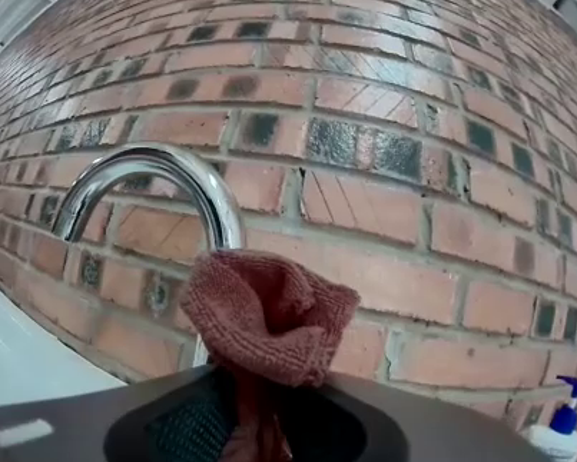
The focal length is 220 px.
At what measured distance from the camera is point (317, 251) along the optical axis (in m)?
0.19

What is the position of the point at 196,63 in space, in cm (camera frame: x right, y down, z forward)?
(-11.5, -23.0, 24.2)

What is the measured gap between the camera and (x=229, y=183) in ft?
0.67

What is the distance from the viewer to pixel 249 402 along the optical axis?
78 mm

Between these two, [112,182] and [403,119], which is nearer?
[112,182]

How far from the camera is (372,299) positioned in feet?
0.59

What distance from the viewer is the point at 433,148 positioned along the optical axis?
209 millimetres

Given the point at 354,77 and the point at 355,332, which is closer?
the point at 355,332

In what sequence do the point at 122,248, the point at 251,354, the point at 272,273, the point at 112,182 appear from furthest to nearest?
the point at 122,248, the point at 112,182, the point at 272,273, the point at 251,354

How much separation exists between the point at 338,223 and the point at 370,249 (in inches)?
1.42

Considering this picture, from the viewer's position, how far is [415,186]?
0.655ft

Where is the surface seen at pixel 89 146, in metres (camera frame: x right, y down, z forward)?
(-0.272, -0.130, 0.225)

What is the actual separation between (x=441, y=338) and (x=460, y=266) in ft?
0.23

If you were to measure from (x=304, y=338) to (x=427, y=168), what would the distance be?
21.6 centimetres

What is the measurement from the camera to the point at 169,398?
52 millimetres

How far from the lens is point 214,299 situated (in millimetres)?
78

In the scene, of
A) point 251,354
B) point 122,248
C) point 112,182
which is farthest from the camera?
point 122,248

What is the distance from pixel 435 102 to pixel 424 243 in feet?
0.58

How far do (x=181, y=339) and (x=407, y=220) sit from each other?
9.50 inches

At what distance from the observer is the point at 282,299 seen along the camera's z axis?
83mm

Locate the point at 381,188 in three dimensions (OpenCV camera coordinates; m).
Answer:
(0.088, -0.041, 0.200)

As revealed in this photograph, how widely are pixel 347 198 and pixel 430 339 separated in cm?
15.3

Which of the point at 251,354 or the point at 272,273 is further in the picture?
the point at 272,273
